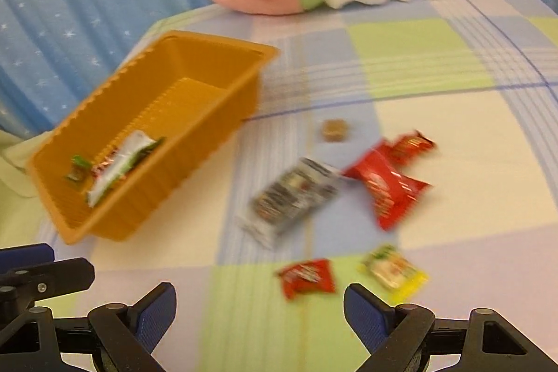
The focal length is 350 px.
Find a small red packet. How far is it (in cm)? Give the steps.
Pixel: (305, 277)
Edges: (281, 283), (332, 274)
Span in the image = √((332 − 281)² + (283 − 274)²) = 52 px
Actual span ≈ 3.7 cm
Distance from the camera = focal length × actual span / span in the image = 350 × 3.7 / 52 = 24.9 cm
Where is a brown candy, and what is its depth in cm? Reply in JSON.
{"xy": [335, 128], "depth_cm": 31.7}
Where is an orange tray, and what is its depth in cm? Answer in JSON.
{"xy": [214, 40], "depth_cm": 37.5}
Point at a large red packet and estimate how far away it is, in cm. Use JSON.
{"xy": [392, 181], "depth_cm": 24.4}
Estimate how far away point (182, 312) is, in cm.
26.3
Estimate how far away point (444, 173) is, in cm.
26.3
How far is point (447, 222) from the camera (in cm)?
23.9
